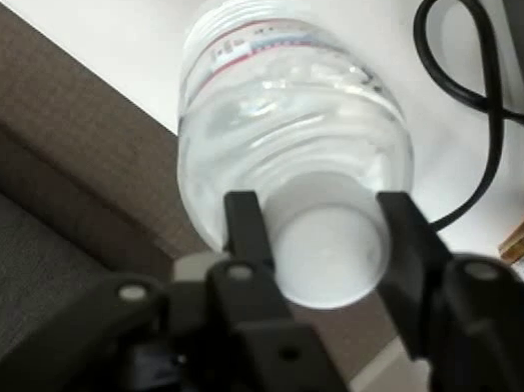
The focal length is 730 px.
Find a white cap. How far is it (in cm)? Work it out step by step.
Pixel: (327, 229)
Edge pixels: (316, 173), (340, 306)
Size in the image = √((340 - 316)² + (306 - 173)²) = 135 px
True size ≈ 2.9 cm
Distance = focal length × true size / size in the image = 730 × 2.9 / 135 = 15.7 cm
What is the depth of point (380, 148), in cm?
17.9
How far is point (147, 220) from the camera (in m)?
1.253
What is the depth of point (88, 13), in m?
0.362
